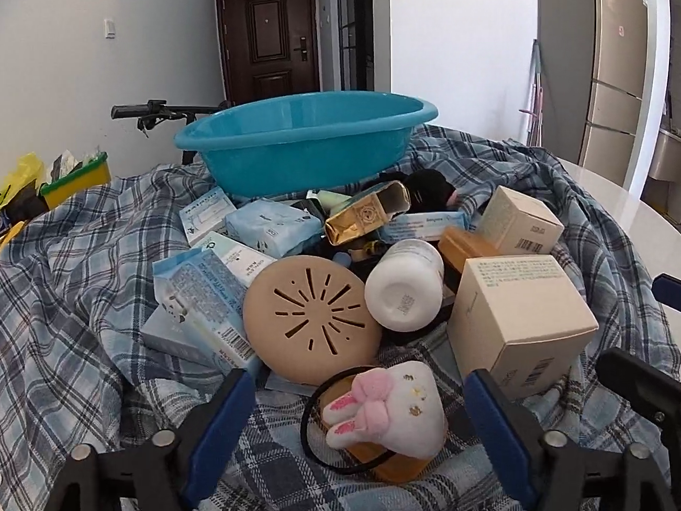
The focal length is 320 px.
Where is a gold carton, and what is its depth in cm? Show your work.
Location: (368, 216)
Edge pixels: (325, 235), (408, 190)
Span in pixels = sqrt((408 - 325)**2 + (235 - 190)**2) = 94 px
Physical span ~ 5.9 cm
Distance = focal length * physical span / span in pixels = 320 * 5.9 / 94 = 20.1 cm
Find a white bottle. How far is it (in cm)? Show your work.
Location: (404, 284)
Edge pixels: (365, 286), (444, 286)
Span in pixels = 444 - 365 = 79 px
Physical span ~ 3.9 cm
Distance = focal length * physical span / span in pixels = 320 * 3.9 / 79 = 15.8 cm
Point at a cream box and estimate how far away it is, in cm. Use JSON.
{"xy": [517, 315], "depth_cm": 13.0}
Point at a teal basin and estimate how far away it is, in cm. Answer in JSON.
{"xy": [308, 143], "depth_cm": 27.1}
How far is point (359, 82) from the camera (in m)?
2.238
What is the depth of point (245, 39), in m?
2.888
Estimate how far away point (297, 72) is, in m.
3.352
